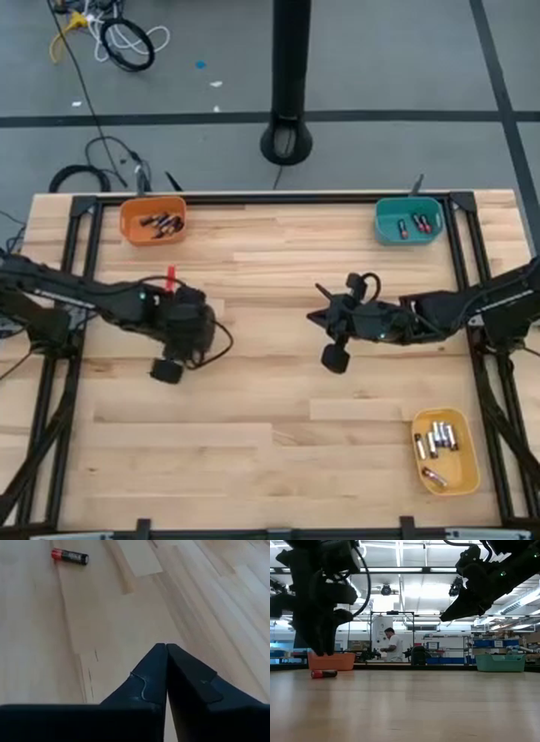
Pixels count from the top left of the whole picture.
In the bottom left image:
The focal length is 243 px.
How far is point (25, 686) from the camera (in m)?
0.219
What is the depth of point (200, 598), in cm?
29.8
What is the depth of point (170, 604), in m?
0.290
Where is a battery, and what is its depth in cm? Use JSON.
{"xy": [70, 556], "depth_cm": 32.3}
